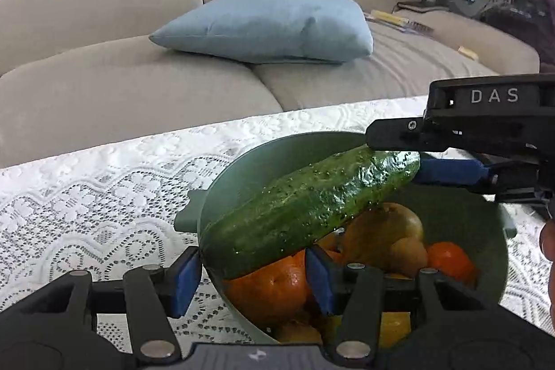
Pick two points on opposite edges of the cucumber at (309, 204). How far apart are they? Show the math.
Real span ≈ 3.3 cm
Opposite edges: (291, 174), (327, 234)
Span in pixels = √((327 − 291)² + (234 − 174)²) = 70 px
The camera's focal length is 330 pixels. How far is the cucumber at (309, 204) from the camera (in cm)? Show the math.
Depth = focal length × real span / span in pixels = 330 × 3.3 / 70 = 15.6 cm
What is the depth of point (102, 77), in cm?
59.2
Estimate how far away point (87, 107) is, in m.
0.506
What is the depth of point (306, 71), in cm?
62.6
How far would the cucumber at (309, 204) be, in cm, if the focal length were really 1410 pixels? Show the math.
Depth = focal length × real span / span in pixels = 1410 × 3.3 / 70 = 66.5 cm
